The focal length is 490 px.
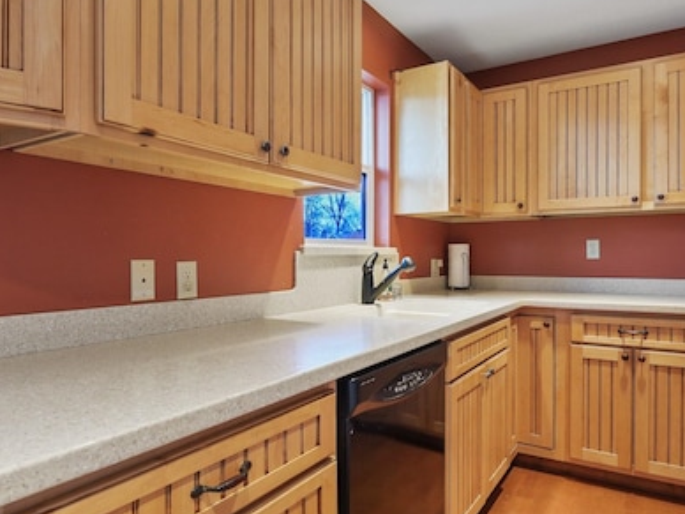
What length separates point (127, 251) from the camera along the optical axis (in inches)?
55.2

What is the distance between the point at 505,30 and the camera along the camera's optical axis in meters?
2.75

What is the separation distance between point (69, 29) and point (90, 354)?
703 mm

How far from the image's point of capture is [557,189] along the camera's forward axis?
9.16 ft

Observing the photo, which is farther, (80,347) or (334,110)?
(334,110)

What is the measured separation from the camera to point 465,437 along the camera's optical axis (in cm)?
184

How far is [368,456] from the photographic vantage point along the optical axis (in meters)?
1.21

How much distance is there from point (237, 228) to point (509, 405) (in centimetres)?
158

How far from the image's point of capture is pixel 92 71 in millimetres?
998

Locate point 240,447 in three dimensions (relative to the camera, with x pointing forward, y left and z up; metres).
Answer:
(0.86, 0.17, -0.33)

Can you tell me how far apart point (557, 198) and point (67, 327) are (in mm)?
2525

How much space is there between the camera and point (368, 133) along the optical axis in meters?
2.77

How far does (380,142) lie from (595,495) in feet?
6.94

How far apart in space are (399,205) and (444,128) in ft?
1.58

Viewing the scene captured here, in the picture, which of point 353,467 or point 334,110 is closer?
point 353,467

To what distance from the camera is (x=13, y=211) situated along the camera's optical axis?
1171mm

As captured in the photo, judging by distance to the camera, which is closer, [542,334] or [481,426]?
[481,426]

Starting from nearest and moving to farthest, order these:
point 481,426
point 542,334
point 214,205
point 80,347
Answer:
point 80,347, point 214,205, point 481,426, point 542,334

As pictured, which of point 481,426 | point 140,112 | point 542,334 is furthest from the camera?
point 542,334

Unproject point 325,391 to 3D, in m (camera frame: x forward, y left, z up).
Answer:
(1.10, 0.03, -0.30)

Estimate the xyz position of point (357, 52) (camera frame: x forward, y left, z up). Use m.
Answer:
(1.80, -0.06, 0.75)

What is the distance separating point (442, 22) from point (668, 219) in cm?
172

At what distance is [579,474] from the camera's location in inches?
97.4
